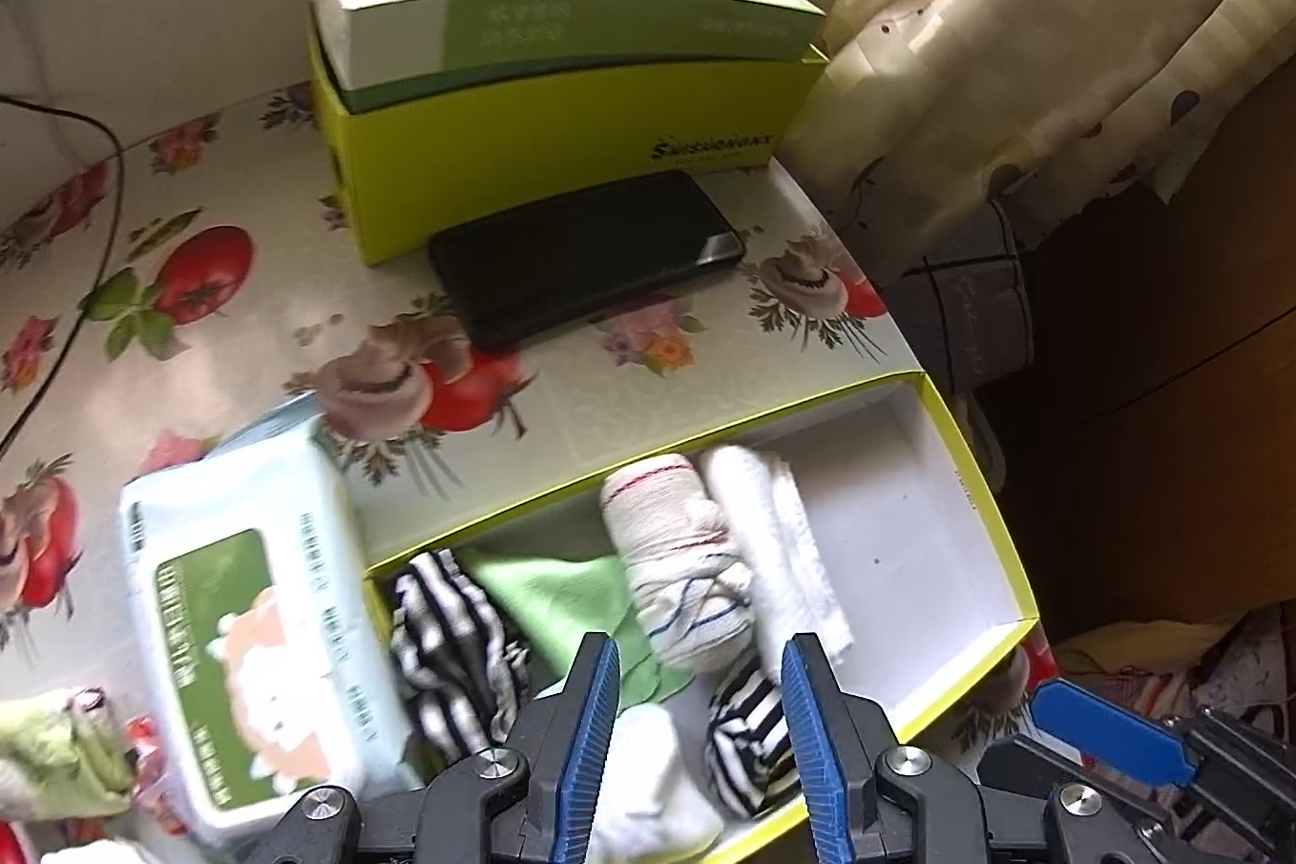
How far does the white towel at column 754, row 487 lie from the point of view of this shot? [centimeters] 24.1
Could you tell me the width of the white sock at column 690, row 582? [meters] 0.041
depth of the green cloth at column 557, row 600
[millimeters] 212
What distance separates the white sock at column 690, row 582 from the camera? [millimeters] 201
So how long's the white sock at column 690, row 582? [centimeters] 8.2
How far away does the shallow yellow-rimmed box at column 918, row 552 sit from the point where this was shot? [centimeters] 29.6
